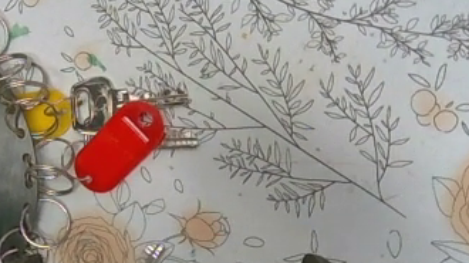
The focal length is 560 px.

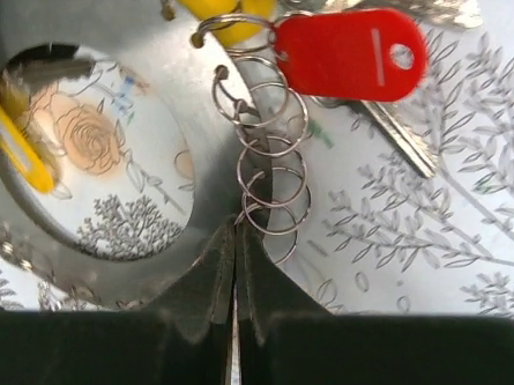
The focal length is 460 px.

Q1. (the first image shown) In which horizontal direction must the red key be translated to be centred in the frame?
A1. right

